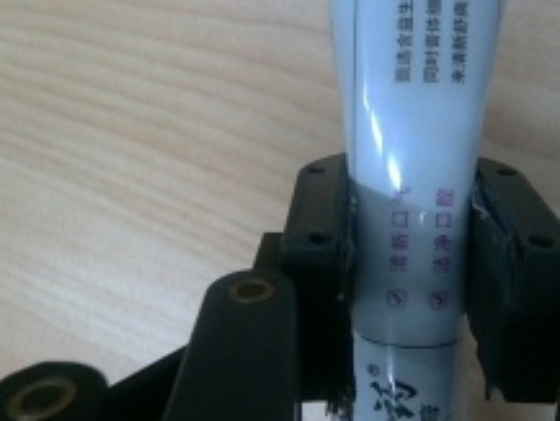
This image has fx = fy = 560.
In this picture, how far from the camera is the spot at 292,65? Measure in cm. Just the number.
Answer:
17.6
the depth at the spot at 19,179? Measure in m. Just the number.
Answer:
0.203
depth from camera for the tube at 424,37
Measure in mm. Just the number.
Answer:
77
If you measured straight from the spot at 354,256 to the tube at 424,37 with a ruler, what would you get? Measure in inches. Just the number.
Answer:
1.4
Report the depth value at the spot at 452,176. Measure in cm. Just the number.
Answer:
8.3
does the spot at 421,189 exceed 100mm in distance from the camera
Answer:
no
